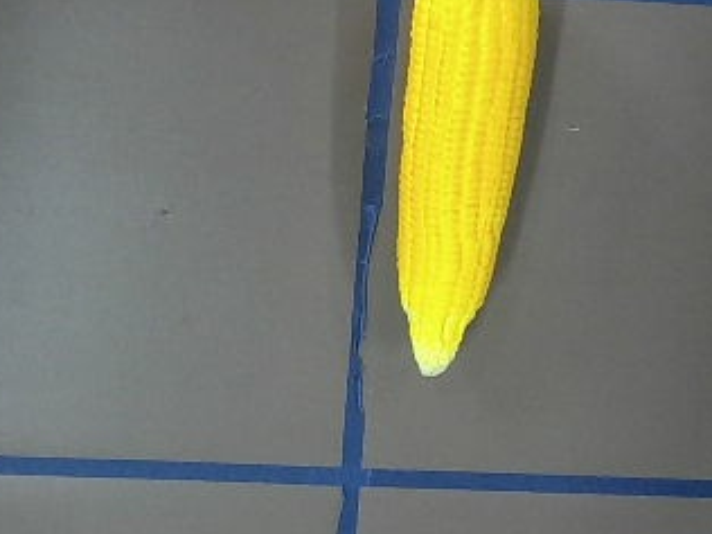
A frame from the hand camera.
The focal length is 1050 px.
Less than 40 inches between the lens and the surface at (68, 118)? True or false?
true
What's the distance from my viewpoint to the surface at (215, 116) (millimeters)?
about 453 millimeters
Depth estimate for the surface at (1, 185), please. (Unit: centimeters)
about 45.9 centimeters
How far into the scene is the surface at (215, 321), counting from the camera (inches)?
about 19.0 inches
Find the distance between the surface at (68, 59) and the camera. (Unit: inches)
about 17.5 inches
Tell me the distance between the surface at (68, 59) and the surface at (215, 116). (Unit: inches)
about 2.6 inches
